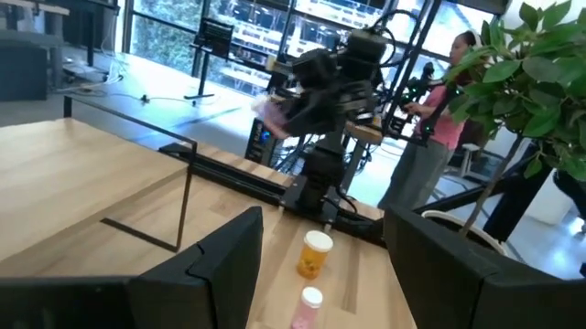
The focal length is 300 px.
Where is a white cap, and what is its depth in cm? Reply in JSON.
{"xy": [318, 240], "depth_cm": 47.0}
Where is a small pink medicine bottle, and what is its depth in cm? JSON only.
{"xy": [312, 297], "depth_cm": 36.2}
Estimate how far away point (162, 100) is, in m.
3.72
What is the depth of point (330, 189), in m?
0.72
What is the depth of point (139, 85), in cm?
394.9
